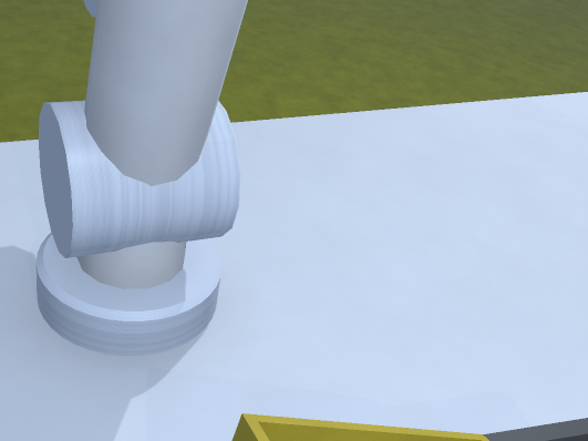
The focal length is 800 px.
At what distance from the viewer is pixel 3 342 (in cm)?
45.9

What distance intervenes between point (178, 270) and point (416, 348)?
16.2 cm

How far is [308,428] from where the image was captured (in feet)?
0.964

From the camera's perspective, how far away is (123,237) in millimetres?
428

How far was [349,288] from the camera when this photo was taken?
555 mm

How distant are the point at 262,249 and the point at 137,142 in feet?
0.657

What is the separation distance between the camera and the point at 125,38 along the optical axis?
35.0 centimetres

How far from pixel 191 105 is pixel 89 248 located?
0.103 meters

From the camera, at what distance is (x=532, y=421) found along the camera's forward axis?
0.478 metres

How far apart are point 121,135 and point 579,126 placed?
60.6 cm

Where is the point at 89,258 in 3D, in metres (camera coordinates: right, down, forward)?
(-0.119, 0.022, 0.460)

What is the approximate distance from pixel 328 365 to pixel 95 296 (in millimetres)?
146

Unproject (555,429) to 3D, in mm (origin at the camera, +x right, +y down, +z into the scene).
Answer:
(122, 98, 371)

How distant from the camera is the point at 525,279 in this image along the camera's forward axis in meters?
0.600

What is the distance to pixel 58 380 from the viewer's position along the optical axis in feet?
1.451

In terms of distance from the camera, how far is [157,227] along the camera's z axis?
0.433m

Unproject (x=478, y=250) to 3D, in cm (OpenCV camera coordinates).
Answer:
(14.4, 2.4, 62.2)
